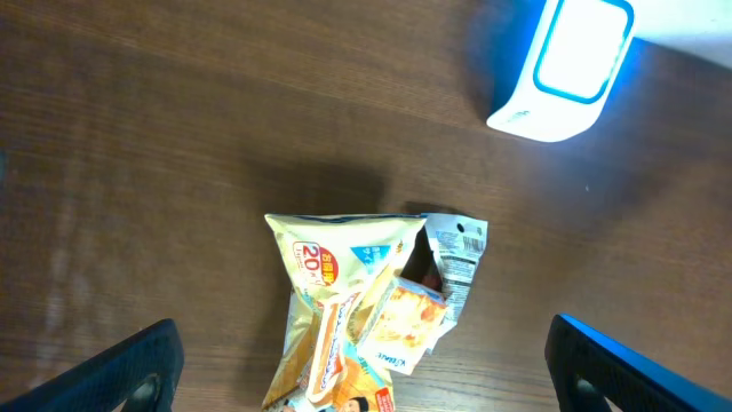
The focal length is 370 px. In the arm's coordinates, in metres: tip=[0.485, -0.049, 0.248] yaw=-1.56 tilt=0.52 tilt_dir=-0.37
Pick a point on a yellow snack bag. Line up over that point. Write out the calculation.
Yellow snack bag: pixel (344, 252)
Spot straight below the gripper: (314, 258)
Gap right in the image ≈ 0.023 m
Gap up in the image ≈ 0.004 m
Image right, in the arm's axes = (cos(yaw), sin(yaw)) = (cos(-1.56), sin(-1.56)) = (0.011, -1.000)
Image up, in the arm's axes = (-sin(yaw), cos(yaw)) = (1.000, 0.011)
Move = gap right × image right + gap up × image up = 0.023 × (0.011, -1.000) + 0.004 × (1.000, 0.011) = (0.004, -0.023) m
Target = tip + move = (0.485, -0.049) + (0.004, -0.023) = (0.489, -0.072) m
Distance to move = √(0.004² + (-0.023)²) = 0.023 m
Lined up before the move (within 0.02 m)? 0.023 ≥ 0.02, so no
